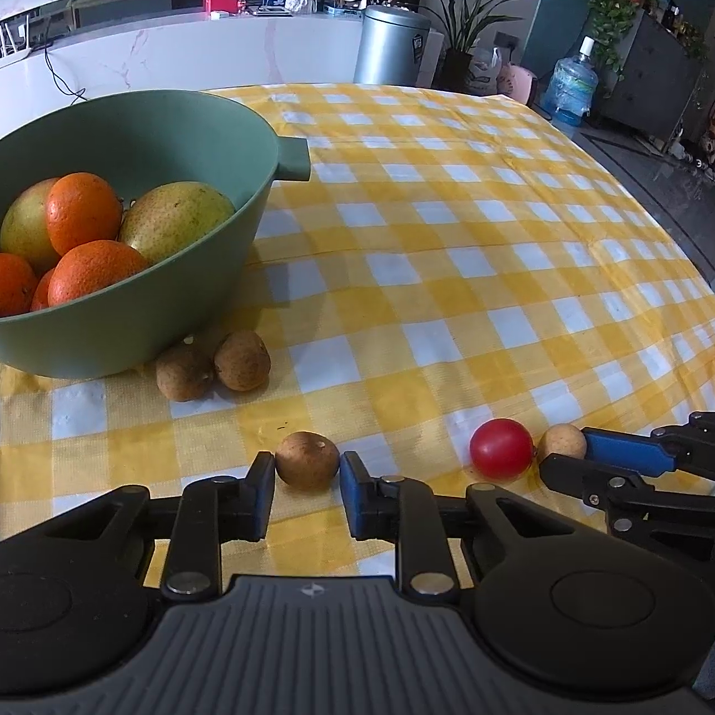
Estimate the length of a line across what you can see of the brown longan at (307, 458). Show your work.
Physical size ≈ 2.4 cm
Edge pixels: (291, 488), (320, 435)
Size in pixels = √((320 − 291)² + (488 − 435)²) = 60 px
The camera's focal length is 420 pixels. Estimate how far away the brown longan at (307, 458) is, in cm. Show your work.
Depth = focal length × physical size / size in pixels = 420 × 2.4 / 60 = 16.8 cm
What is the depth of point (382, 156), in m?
0.332
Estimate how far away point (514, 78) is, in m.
1.539
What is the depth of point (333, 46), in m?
1.298
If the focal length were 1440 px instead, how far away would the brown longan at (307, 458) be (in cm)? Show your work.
Depth = focal length × physical size / size in pixels = 1440 × 2.4 / 60 = 57.6 cm
